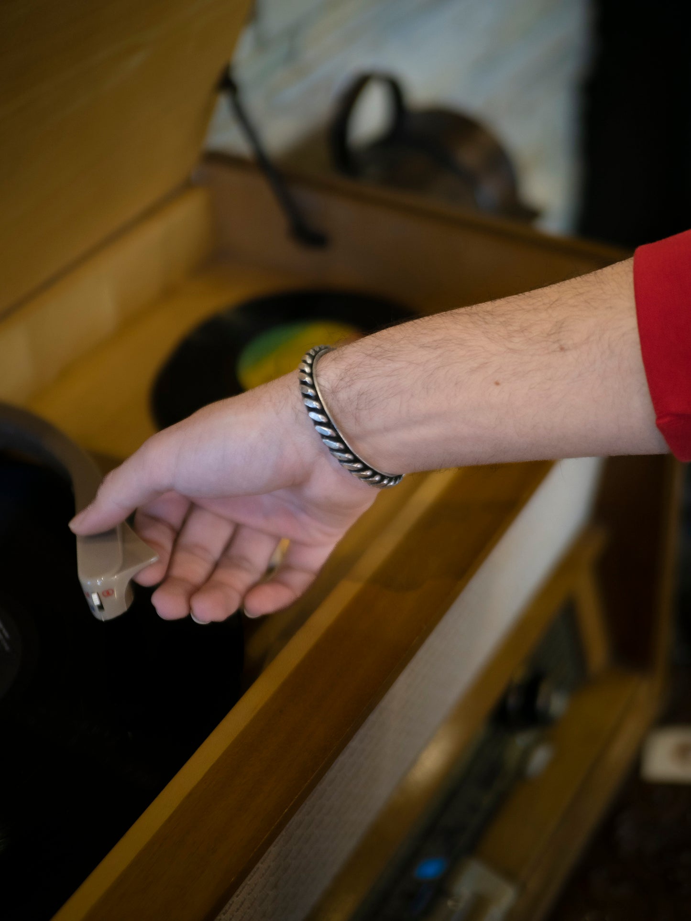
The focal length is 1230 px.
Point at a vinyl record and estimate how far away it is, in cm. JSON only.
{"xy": [262, 345], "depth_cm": 77.6}
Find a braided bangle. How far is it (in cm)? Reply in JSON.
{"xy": [331, 428], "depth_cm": 59.3}
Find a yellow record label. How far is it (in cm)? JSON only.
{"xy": [288, 348], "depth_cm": 77.5}
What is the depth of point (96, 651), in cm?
58.0
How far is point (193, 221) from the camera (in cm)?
84.2
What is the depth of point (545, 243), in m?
0.752
